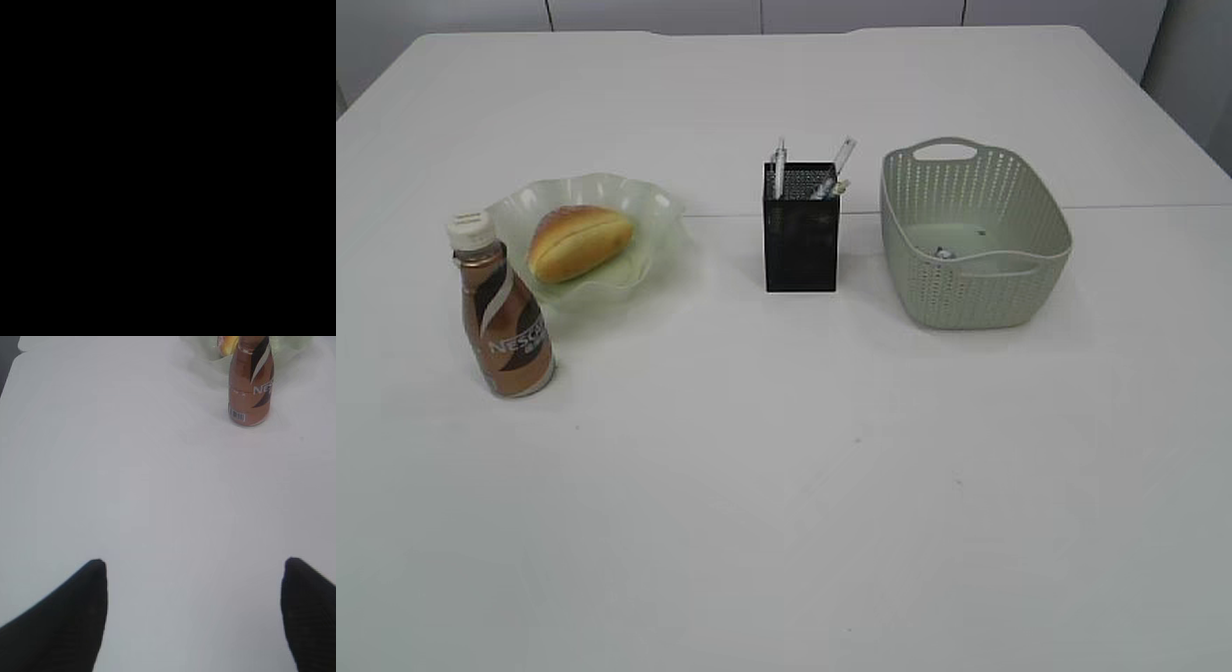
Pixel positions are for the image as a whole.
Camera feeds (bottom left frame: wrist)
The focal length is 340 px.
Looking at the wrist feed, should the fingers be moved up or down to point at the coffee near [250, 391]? up
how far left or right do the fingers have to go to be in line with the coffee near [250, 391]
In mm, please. 74 to the right
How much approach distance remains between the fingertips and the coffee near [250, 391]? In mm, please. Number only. 347
